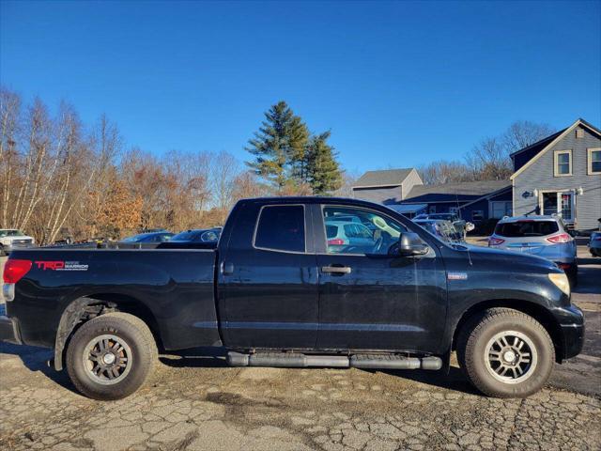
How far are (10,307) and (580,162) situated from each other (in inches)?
1233

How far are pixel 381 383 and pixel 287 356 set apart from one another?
44.4 inches

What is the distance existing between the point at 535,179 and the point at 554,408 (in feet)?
93.6

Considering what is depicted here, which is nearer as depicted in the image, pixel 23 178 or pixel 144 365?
pixel 144 365

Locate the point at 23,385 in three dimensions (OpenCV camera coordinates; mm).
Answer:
(-2969, 1713, 4402)

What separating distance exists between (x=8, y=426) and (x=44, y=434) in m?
0.42

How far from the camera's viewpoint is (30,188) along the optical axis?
98.1 feet

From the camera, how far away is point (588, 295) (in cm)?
841

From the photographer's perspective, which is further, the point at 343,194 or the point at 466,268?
the point at 343,194

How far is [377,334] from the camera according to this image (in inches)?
150

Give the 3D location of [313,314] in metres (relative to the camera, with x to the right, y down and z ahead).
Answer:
(0.12, 0.83, 3.84)

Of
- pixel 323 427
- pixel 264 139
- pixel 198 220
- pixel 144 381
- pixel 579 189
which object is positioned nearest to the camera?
pixel 323 427

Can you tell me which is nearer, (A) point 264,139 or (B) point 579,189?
(B) point 579,189

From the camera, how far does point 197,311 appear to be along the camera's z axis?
3936mm

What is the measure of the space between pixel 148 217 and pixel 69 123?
911 centimetres

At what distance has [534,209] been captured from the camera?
28109 mm

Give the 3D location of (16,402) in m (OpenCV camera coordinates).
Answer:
(-2.75, 1.71, 3.98)

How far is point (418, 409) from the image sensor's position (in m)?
3.69

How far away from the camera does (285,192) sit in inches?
1636

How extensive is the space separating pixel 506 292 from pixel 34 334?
4528 mm

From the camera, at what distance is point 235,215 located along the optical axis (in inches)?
164

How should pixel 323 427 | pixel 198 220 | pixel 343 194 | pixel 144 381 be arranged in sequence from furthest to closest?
1. pixel 343 194
2. pixel 198 220
3. pixel 144 381
4. pixel 323 427

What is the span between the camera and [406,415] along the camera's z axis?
11.7 feet
